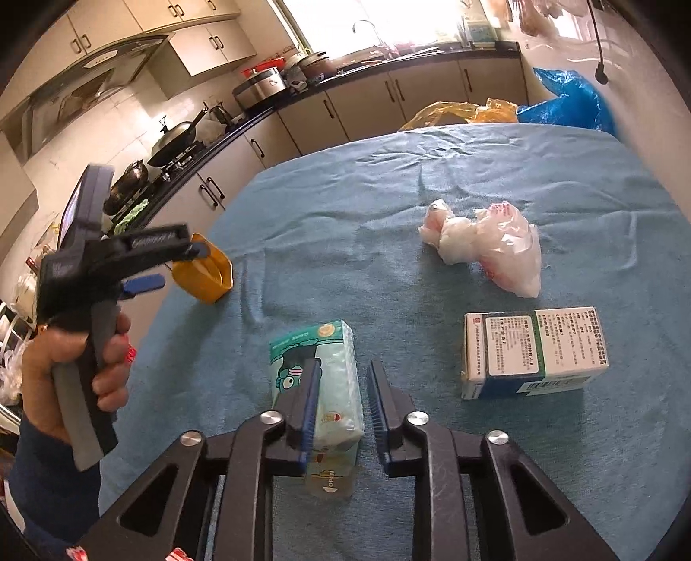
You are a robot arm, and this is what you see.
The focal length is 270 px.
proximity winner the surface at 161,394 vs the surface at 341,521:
The surface at 341,521.
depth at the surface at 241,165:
1145 mm.
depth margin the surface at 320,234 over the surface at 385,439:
192 mm.
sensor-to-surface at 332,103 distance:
1202 mm.
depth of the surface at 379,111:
1171 mm.
